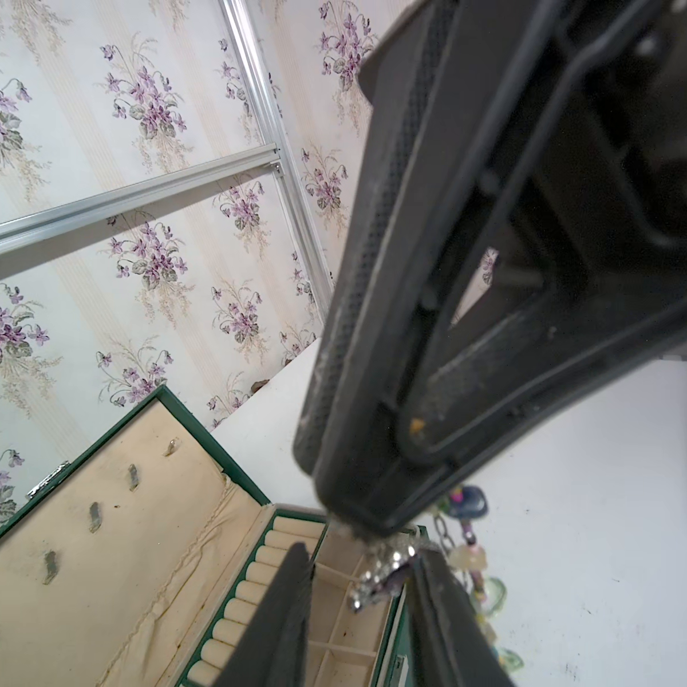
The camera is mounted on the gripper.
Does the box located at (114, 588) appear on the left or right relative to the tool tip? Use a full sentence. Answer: To line up with the box located at (114, 588), the gripper must shift left.
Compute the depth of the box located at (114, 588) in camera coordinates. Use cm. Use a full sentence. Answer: Along the camera's viewing axis, the box located at (114, 588) is 31.3 centimetres out.
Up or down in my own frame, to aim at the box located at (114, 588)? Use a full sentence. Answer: Judging by the wrist camera, the tool tip reaches alignment with the box located at (114, 588) by moving down.
